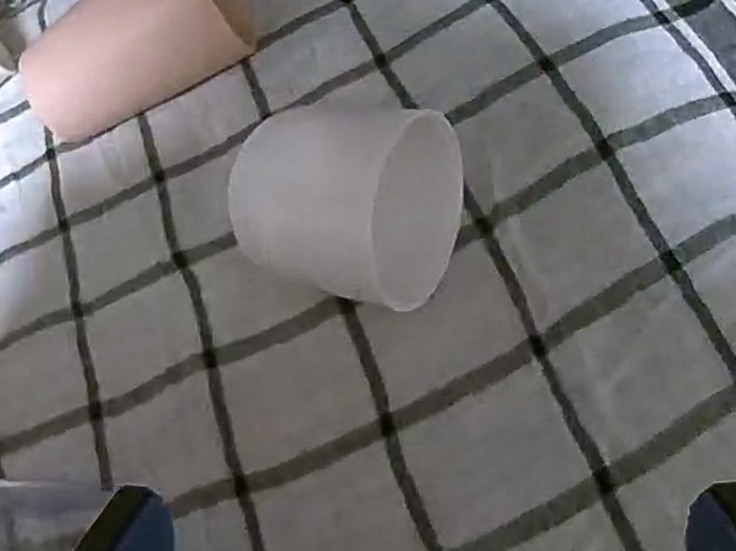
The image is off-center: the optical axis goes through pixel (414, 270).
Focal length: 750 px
Question: Where would the white cup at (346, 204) be in the camera's coordinate system (x right, y up, z forward)? Give x, y, z in cm.
Answer: (-2.5, 2.6, 22.9)

